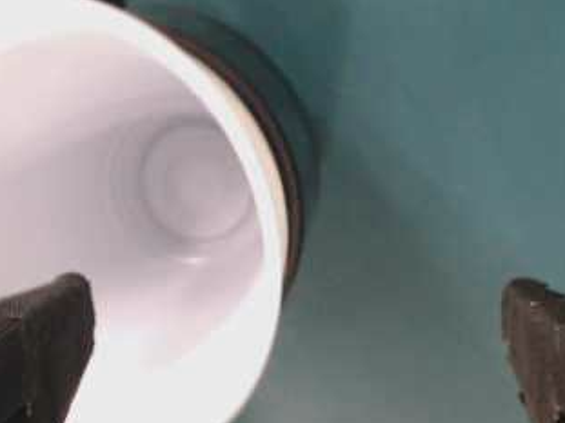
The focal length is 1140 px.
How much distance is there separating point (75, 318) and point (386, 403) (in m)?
0.173

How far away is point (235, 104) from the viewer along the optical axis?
185mm

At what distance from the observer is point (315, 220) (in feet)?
0.901

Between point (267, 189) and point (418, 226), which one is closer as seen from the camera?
point (267, 189)

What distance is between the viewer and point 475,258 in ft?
0.892

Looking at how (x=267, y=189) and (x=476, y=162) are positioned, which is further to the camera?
(x=476, y=162)

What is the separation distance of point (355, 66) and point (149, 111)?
0.163ft

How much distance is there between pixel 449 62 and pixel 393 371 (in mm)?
76

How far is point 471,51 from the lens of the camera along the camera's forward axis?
26.3cm

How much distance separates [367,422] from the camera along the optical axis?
0.282 meters

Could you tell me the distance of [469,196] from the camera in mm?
269

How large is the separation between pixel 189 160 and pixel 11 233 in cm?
5.1

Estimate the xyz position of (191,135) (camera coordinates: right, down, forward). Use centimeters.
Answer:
(-2.0, -1.7, 26.0)

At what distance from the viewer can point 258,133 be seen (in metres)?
0.191

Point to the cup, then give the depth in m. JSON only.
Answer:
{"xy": [57, 213], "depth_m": 0.239}

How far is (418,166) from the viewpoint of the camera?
269 mm

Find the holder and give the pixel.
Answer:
[280, 137]

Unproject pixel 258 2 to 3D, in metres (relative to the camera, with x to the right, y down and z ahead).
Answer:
(-0.005, -0.048, 0.266)
